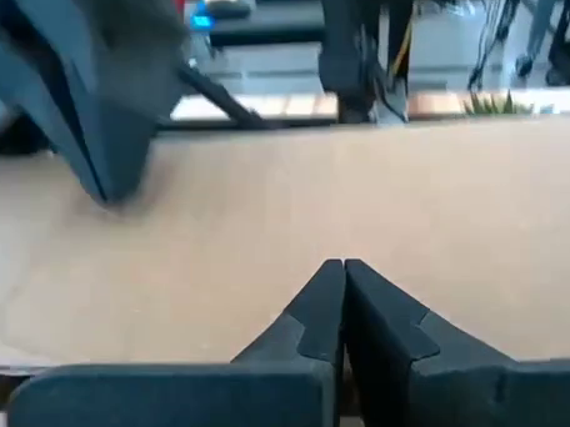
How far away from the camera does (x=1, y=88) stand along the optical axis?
148 mm

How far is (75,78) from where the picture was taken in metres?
0.140

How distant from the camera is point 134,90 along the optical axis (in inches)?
6.01

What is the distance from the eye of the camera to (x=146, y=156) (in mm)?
164

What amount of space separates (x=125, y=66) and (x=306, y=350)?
132 mm

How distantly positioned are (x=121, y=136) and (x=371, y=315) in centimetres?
11.3

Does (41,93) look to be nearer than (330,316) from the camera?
No

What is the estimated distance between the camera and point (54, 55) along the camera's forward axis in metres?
0.142

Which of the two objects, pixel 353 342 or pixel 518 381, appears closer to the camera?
pixel 518 381

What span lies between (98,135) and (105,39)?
0.035 m

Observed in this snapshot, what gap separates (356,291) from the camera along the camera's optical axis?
0.086 meters

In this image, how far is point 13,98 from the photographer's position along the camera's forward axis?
148 mm

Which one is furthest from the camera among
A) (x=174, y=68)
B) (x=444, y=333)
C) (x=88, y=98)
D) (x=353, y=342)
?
(x=174, y=68)

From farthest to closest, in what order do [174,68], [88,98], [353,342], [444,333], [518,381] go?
[174,68] → [88,98] → [353,342] → [444,333] → [518,381]

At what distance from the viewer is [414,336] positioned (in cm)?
6.4

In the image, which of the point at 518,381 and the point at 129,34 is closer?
the point at 518,381

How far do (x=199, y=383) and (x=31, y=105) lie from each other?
145mm

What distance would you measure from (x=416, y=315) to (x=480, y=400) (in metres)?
0.032

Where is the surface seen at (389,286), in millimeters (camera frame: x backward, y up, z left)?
(-84, -15, -22)

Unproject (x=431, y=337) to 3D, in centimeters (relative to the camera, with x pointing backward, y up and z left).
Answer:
(-6.3, -2.0, -2.3)

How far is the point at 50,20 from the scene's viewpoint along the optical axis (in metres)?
0.137

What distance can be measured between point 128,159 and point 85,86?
2.7 centimetres

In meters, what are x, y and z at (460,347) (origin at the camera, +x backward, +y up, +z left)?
(-0.060, -0.020, -0.027)
